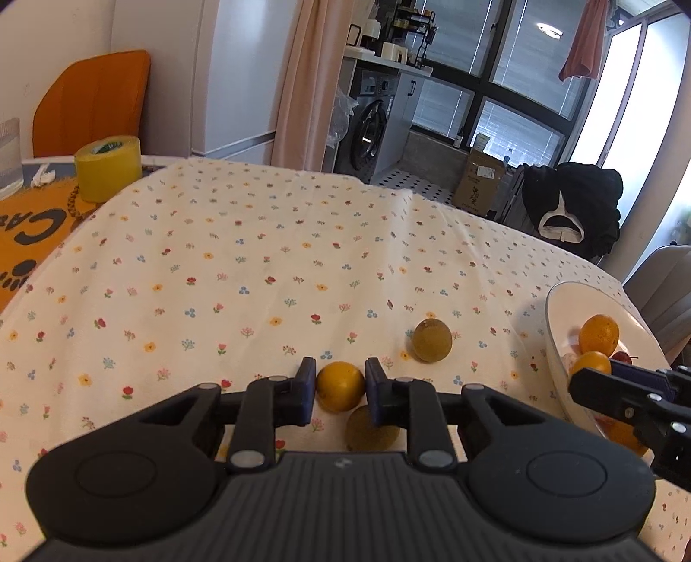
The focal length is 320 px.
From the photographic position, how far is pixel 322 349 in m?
0.186

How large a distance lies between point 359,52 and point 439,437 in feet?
4.871

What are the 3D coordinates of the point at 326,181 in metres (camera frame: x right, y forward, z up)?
(-0.019, 0.368, 0.128)

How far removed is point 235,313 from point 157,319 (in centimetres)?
5.1

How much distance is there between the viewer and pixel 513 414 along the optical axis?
0.078 metres

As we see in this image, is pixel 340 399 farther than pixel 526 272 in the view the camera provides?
No

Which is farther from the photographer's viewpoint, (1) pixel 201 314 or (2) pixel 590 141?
(2) pixel 590 141

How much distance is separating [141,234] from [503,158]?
8.871ft

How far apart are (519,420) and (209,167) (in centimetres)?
38.4

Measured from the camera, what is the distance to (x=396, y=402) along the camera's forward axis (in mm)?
102

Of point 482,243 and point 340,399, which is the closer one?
point 340,399

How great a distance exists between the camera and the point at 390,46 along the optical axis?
1.411 metres

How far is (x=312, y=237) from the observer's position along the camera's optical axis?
0.271 meters

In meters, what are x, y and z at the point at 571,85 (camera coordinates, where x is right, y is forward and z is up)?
(1.753, 1.612, 1.556)

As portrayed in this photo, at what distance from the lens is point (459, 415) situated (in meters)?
0.093

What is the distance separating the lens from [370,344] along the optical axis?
19.2 centimetres

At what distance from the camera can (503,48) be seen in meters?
1.725

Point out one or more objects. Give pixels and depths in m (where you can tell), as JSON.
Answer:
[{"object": "flowered white tablecloth", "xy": [242, 268], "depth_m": 0.224}, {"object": "round orange tangerine", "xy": [340, 386], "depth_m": 0.136}, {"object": "brownish-green round fruit", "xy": [372, 430]}]
